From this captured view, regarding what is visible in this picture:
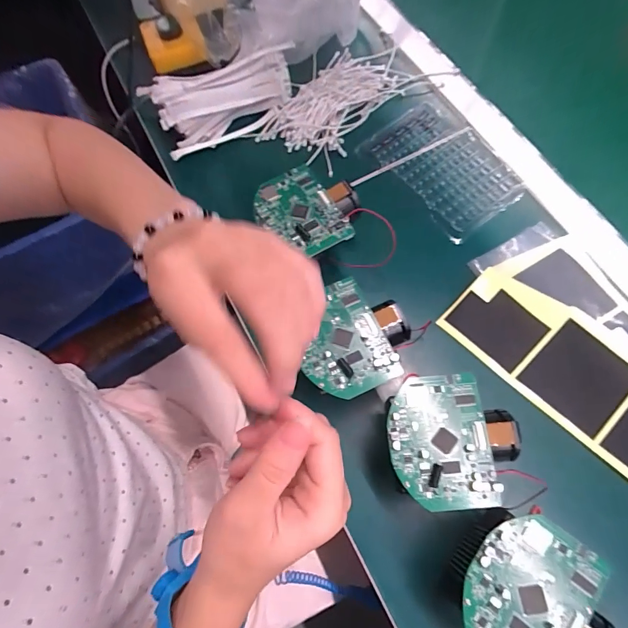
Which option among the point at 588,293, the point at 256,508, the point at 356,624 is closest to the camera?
the point at 256,508

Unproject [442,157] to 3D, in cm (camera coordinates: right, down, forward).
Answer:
(15.1, -18.2, 44.1)

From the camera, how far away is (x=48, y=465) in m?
0.21

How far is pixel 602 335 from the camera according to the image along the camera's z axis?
13.48 inches

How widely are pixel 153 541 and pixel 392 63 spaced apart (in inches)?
23.30

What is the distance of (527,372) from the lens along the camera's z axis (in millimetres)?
336

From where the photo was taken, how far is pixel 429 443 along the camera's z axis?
0.860 feet

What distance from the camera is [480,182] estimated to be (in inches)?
16.76

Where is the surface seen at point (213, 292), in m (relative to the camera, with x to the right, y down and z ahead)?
(-0.040, -0.008, 0.152)

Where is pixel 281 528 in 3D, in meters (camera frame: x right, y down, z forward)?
(-0.014, 0.096, 0.164)

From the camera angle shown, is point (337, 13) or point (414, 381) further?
point (337, 13)

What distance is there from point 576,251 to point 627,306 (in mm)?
72

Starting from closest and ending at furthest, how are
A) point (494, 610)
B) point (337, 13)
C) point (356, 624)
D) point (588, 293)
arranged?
1. point (494, 610)
2. point (588, 293)
3. point (337, 13)
4. point (356, 624)

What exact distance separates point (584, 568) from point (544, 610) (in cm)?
3.7

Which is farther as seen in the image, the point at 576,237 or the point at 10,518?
the point at 576,237

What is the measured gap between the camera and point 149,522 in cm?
30.2

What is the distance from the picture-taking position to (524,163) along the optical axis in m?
0.43

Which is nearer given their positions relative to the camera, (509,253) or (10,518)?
(10,518)

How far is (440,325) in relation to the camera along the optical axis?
0.36 m

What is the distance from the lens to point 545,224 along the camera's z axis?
1.321 ft

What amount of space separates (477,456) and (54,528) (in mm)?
256

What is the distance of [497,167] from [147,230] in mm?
392

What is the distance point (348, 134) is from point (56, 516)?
17.66 inches
